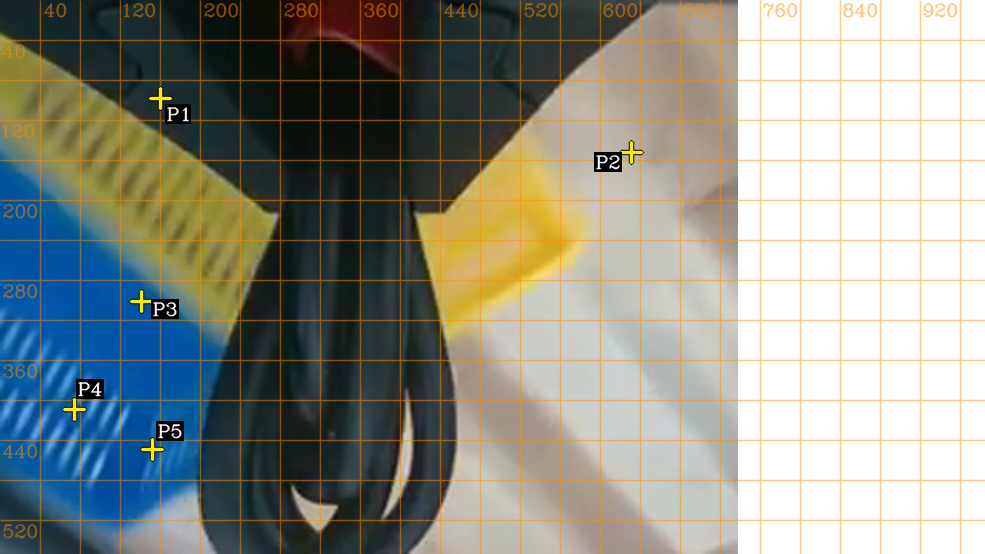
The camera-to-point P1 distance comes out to 7.8 cm.
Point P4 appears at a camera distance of 36.4 cm.
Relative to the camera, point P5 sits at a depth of 36.5 cm.
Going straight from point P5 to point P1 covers 30.8 cm.
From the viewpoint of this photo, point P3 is 35.6 cm away.
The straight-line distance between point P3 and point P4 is 5.3 cm.
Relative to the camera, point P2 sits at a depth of 30.6 cm.
